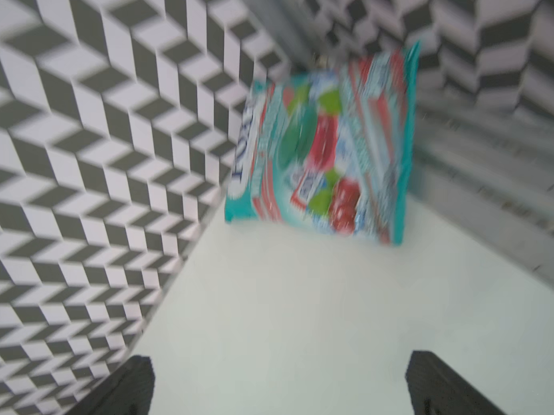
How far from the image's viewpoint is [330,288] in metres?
0.194

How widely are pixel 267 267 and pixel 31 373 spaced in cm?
30.1

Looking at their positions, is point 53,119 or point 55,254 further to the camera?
point 55,254

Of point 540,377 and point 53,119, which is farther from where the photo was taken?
point 53,119

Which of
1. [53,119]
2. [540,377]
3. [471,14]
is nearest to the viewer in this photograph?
[540,377]

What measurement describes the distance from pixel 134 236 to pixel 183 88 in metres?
0.157

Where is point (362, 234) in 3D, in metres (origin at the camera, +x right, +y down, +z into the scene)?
(0.058, 0.017, 0.187)

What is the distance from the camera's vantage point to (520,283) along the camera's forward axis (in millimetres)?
146

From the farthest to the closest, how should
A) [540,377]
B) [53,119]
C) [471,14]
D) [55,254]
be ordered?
1. [55,254]
2. [53,119]
3. [471,14]
4. [540,377]

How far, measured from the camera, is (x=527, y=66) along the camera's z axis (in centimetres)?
16.8

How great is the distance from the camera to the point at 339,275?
19.2cm

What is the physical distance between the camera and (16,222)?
0.689ft

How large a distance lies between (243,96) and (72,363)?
35.8cm

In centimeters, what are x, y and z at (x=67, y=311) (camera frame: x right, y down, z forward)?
(-22.9, 10.6, 27.5)

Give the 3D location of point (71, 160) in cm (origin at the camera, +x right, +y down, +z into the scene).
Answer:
(-17.4, -3.7, 21.4)

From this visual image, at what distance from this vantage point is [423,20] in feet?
0.619

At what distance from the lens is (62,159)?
0.688ft

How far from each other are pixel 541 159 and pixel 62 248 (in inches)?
14.90

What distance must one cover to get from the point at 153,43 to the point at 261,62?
0.108 metres

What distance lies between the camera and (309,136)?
0.217 metres

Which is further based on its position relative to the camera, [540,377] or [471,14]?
[471,14]

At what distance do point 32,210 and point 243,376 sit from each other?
221 millimetres

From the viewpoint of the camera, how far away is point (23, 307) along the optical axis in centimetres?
24.4
